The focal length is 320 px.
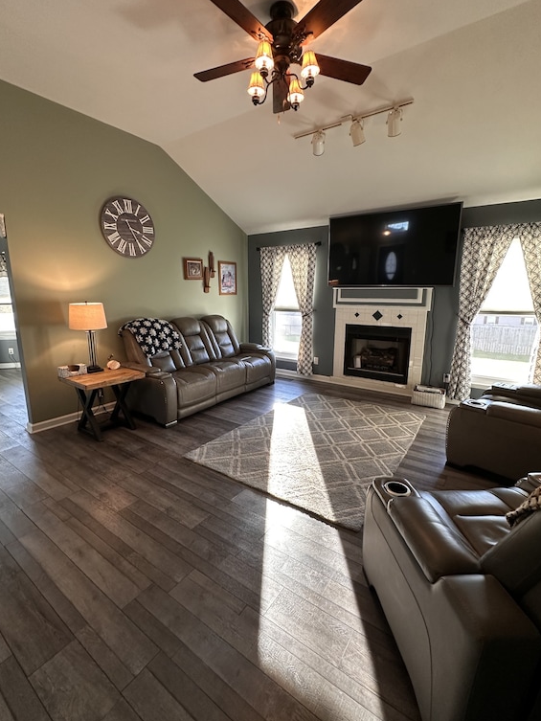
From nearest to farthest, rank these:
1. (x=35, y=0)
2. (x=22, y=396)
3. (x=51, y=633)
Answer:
(x=51, y=633)
(x=35, y=0)
(x=22, y=396)

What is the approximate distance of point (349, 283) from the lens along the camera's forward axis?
4694 mm

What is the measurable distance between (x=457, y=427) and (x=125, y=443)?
9.80 ft

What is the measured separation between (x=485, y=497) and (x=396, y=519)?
2.15 ft

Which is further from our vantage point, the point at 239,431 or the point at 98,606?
the point at 239,431

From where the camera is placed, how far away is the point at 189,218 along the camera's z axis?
4.63 metres

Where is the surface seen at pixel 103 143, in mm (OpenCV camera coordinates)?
(-1860, -2435, 3490)

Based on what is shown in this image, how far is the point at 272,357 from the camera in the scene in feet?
16.4

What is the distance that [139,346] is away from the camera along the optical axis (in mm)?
3791

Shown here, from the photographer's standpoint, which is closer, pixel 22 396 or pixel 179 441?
pixel 179 441

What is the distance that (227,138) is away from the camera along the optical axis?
361 cm

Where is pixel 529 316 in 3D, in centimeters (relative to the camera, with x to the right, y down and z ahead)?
(305, -53, 376)

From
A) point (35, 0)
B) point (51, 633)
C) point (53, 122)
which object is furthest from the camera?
point (53, 122)

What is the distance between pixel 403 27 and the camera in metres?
2.15

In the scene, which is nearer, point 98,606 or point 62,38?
point 98,606

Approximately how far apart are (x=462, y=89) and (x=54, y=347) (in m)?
4.48

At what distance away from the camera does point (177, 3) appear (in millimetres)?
1989

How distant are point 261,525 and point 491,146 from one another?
3.97 m

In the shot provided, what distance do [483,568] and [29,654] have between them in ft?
5.79

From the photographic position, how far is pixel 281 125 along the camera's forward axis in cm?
326

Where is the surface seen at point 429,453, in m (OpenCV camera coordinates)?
(1.48, 0.86, 2.98)

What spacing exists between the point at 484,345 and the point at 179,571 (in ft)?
13.7

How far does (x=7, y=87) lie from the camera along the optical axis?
2.75 m
